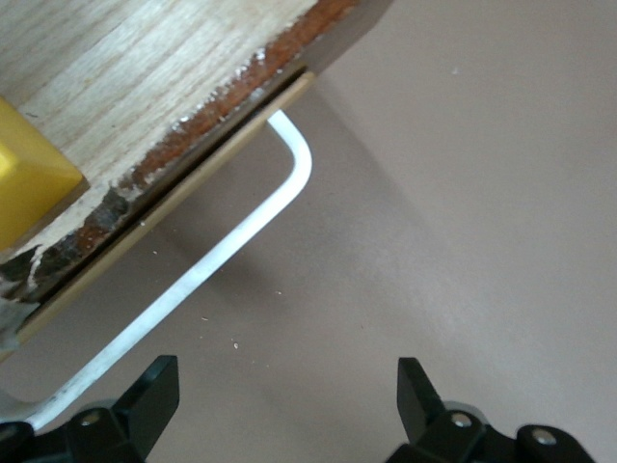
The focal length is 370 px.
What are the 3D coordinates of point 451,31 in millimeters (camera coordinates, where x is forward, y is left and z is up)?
(317, -120, 175)

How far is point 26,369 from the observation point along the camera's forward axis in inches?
10.94

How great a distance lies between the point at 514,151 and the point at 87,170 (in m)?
0.330

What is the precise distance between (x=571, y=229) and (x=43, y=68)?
0.416m

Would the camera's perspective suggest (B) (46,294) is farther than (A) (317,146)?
No

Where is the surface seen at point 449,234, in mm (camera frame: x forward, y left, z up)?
(325, -120, 1)

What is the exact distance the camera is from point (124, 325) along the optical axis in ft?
0.943

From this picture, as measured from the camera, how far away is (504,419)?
33.9 centimetres

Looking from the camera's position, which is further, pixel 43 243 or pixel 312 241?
pixel 312 241

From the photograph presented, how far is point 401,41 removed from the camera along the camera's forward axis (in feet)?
1.021

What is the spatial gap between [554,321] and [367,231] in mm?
200

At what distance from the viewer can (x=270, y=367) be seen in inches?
11.99

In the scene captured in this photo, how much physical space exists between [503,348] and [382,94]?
250mm

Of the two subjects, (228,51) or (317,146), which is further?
(317,146)

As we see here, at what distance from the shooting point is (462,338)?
330 mm

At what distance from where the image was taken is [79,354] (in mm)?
283

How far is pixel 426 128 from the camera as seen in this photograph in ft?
1.042
